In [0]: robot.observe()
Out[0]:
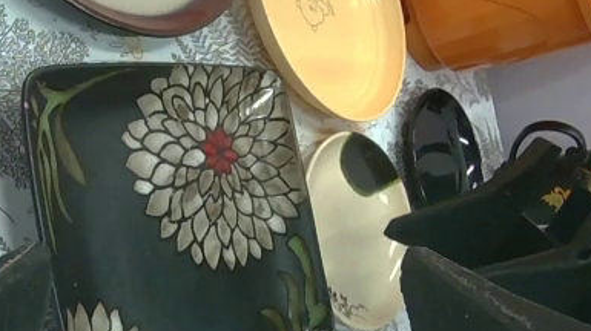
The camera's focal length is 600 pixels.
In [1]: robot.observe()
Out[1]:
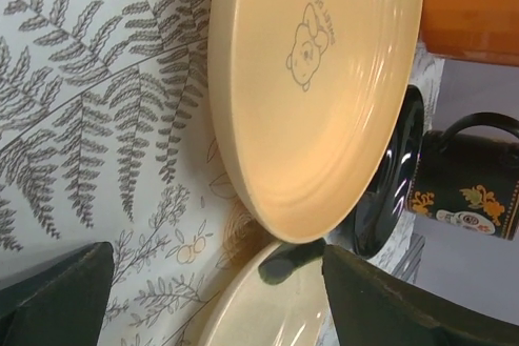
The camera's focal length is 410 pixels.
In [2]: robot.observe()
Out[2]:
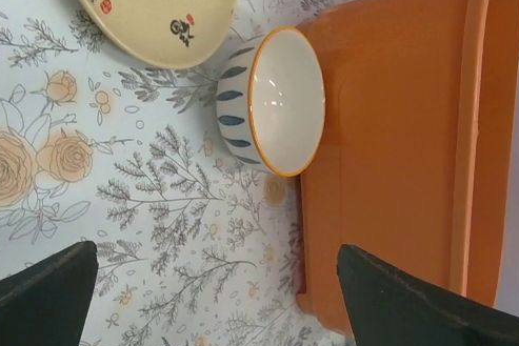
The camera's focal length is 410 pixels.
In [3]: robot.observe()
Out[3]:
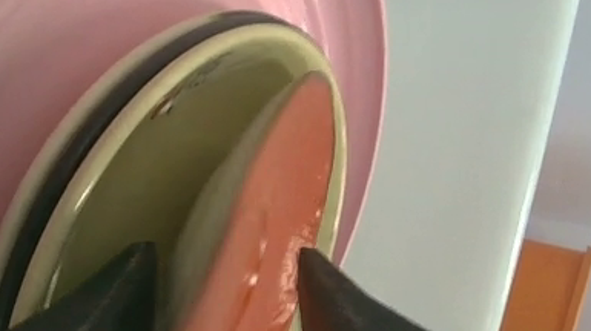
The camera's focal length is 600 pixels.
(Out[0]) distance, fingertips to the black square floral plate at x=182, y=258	19cm.
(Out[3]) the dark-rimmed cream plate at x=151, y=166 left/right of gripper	Left.
